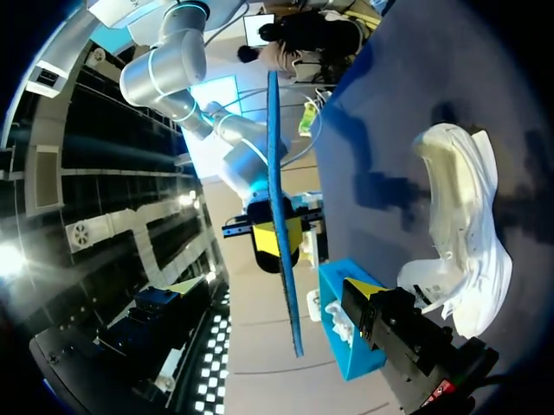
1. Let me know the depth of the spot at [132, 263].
3.87 metres
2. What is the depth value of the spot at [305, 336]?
1.91 metres
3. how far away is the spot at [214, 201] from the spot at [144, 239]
3.96 metres
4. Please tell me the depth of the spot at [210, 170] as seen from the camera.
1.92 metres
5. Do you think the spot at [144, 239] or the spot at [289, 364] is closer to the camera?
the spot at [289, 364]
